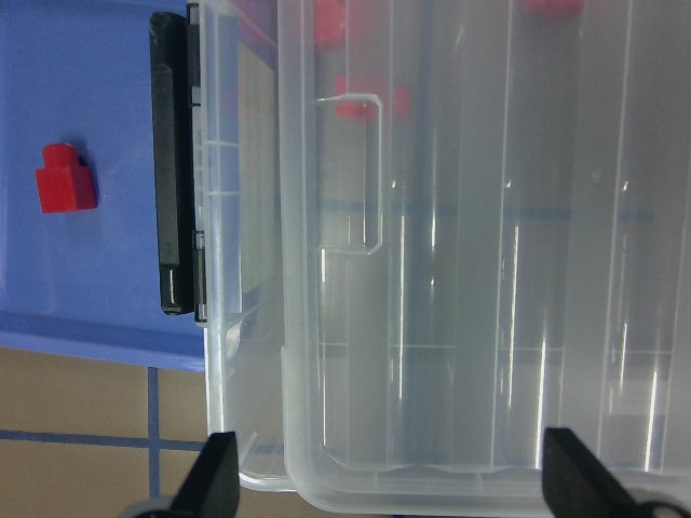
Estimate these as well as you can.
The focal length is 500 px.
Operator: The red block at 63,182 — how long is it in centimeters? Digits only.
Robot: 6
